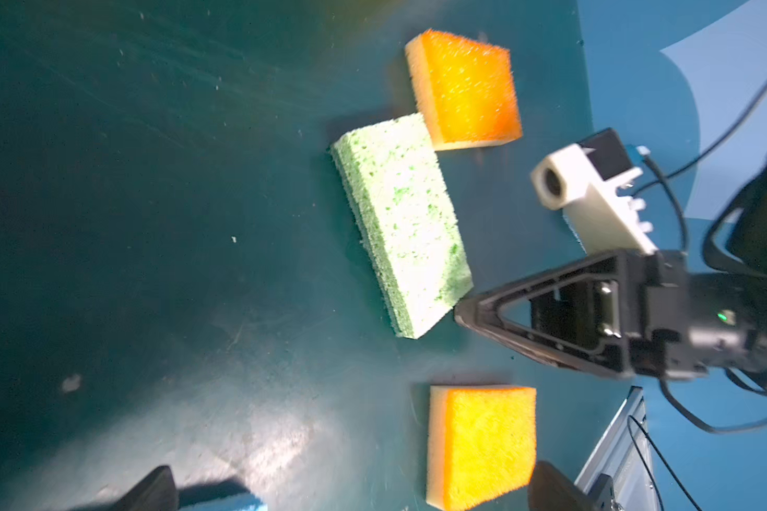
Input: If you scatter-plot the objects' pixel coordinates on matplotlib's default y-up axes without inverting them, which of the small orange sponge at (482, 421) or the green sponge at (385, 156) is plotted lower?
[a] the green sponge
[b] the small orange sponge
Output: [a] the green sponge
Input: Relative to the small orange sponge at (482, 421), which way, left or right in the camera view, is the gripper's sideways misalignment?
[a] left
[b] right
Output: [a] left
